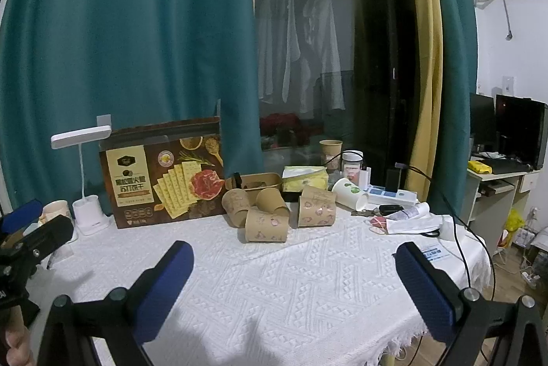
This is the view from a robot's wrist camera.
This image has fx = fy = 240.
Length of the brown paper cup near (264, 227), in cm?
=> Maybe 8.6 centimeters.
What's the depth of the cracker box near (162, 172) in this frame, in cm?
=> Roughly 53.1 centimeters from the viewpoint.
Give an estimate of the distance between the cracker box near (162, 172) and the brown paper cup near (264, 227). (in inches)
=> Approximately 11.5 inches.
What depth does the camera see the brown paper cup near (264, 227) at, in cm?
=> Roughly 47.4 centimeters.
